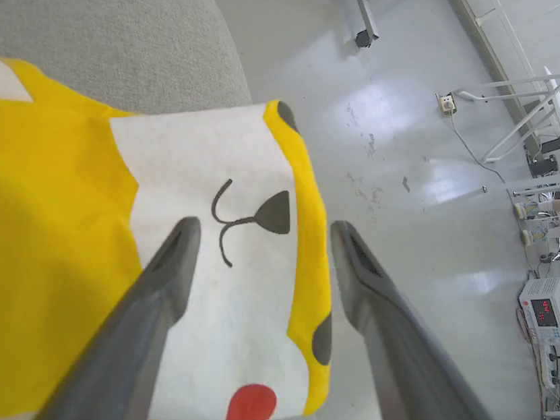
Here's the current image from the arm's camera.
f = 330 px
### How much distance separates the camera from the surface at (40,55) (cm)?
16.5

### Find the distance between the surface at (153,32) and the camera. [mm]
232

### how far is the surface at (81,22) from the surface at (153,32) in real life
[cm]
5.4

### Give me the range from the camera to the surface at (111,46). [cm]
20.0

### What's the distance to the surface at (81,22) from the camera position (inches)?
7.5

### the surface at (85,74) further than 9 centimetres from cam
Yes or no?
Yes

